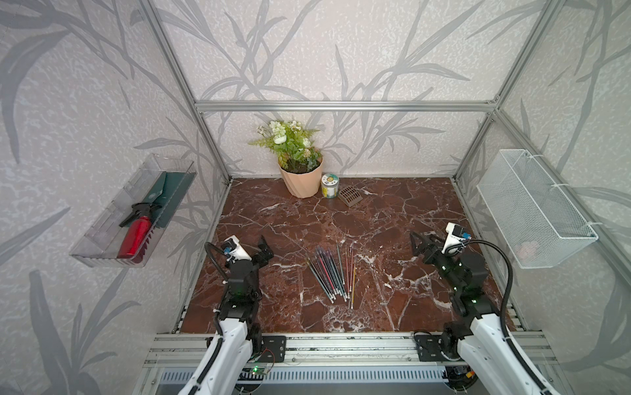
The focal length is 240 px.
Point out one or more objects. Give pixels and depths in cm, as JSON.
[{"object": "red spray bottle", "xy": [133, 248], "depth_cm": 57.1}, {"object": "brown slotted plastic piece", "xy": [349, 195], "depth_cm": 112.9}, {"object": "terracotta pot with plant", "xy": [300, 163], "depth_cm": 106.2}, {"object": "green garden trowel", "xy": [169, 191], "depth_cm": 75.1}, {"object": "yellow green tin can", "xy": [330, 182], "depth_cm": 109.6}]
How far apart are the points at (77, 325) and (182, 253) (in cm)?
38.1
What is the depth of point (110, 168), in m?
0.62
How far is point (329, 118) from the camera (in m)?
1.03
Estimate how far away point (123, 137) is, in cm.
66.3
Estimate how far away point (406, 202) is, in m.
1.13
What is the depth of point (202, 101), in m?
0.95
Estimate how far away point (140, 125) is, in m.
0.72
